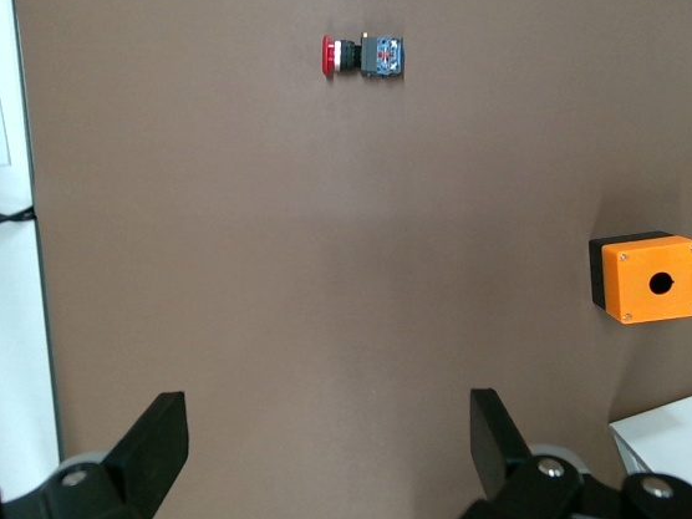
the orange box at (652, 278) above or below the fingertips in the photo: Above.
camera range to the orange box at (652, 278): 18.1 inches.
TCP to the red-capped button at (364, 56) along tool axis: 12.5 inches.
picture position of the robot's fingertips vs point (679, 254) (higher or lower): Lower.
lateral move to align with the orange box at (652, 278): Right: 11.6 inches.
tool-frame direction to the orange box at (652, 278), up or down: Down.
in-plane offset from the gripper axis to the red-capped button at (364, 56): Right: 0.7 inches, then up: 7.2 inches.
